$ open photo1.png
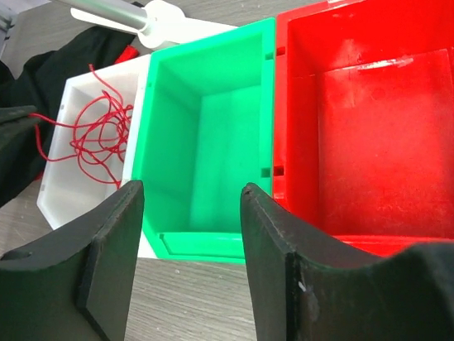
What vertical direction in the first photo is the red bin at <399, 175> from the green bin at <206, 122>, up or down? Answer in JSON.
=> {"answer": "down"}
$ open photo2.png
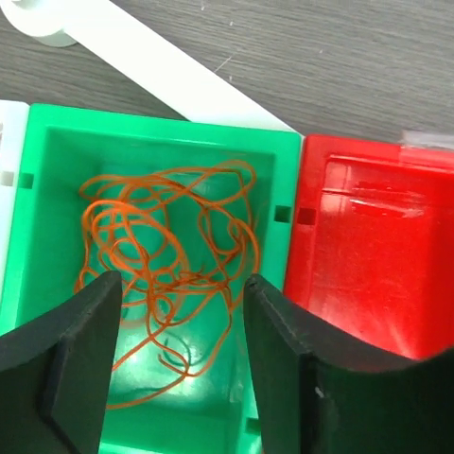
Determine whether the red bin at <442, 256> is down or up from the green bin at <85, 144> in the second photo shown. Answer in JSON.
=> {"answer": "down"}
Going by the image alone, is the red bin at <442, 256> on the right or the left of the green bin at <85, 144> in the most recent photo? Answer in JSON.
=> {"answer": "right"}
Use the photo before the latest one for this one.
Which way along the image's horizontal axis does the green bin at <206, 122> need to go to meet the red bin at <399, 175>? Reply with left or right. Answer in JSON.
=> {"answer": "right"}
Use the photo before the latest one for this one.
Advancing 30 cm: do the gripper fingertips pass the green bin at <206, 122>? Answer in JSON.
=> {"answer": true}
